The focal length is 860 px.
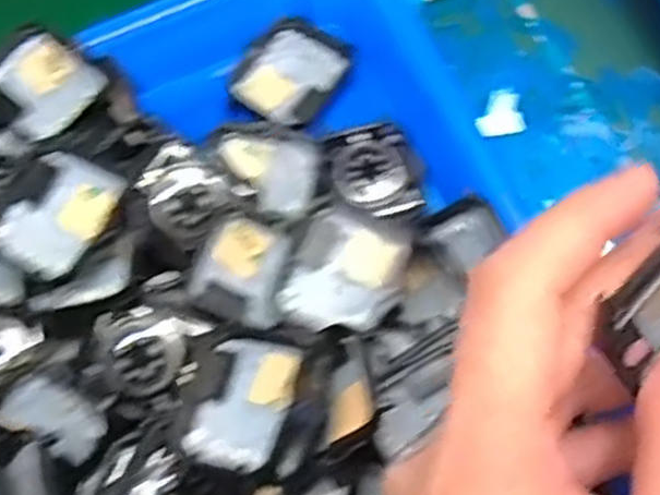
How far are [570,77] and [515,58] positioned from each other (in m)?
0.023

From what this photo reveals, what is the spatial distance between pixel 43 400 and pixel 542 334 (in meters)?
0.175

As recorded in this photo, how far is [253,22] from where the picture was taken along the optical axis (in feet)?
1.104

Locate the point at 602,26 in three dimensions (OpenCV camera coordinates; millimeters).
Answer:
(112, -90, 348)

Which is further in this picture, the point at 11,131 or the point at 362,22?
the point at 362,22

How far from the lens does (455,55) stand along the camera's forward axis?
0.341 metres

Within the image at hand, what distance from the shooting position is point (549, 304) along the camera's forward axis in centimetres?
16.5

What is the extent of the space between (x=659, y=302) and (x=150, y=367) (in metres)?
0.152

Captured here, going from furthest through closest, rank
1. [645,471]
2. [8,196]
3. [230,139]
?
[230,139] → [8,196] → [645,471]

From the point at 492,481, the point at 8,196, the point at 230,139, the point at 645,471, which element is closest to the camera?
the point at 492,481

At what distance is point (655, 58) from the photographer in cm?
33.8

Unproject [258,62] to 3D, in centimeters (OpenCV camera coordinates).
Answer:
(-2.8, -7.2, 33.5)

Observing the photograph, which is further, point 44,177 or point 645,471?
point 44,177

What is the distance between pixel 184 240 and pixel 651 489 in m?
0.168

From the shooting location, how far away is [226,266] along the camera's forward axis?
28.3 centimetres

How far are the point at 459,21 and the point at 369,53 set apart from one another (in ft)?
0.145

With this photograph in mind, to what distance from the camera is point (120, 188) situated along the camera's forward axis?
276 mm

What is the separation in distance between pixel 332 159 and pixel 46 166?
0.098 meters

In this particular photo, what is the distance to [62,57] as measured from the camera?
0.310 meters

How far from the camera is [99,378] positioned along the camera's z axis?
0.268 metres

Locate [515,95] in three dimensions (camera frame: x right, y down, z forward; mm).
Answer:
(72, -59, 331)

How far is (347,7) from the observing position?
331 millimetres

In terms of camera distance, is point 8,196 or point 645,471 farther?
point 8,196
